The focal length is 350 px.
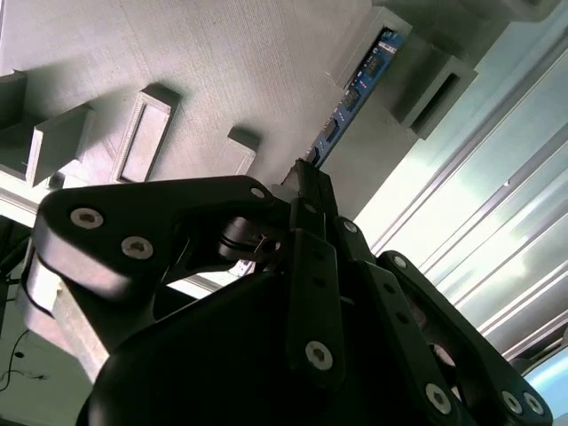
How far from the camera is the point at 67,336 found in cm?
7.6

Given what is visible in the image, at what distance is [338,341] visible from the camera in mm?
73

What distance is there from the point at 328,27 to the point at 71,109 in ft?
0.438

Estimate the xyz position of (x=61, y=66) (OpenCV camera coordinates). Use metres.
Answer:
(-0.111, -0.073, 0.175)

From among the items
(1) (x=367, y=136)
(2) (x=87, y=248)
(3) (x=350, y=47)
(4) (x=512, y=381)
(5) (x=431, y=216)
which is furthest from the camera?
(5) (x=431, y=216)

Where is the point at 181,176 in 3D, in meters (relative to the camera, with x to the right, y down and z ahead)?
(-0.059, -0.020, 0.204)

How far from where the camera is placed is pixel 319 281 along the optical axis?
0.087 metres

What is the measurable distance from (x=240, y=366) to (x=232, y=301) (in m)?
0.016

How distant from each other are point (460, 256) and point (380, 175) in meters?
0.089

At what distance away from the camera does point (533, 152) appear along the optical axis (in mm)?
196

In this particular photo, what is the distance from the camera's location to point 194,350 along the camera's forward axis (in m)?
0.064

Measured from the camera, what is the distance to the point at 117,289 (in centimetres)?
7.0

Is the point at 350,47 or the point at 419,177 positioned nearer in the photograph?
the point at 350,47

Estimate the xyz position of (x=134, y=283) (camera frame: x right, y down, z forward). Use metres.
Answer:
(-0.030, 0.015, 0.070)

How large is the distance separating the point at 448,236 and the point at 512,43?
4.51 inches

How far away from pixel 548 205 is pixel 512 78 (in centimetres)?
8.7

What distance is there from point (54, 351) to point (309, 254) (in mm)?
1791

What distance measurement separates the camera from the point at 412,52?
0.166m

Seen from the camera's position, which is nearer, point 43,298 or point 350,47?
point 43,298

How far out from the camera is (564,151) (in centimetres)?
19.5

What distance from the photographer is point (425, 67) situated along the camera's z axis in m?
0.163

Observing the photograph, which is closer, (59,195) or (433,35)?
(59,195)

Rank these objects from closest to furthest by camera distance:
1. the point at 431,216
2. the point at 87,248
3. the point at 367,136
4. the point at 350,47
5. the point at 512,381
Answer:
1. the point at 87,248
2. the point at 512,381
3. the point at 350,47
4. the point at 367,136
5. the point at 431,216
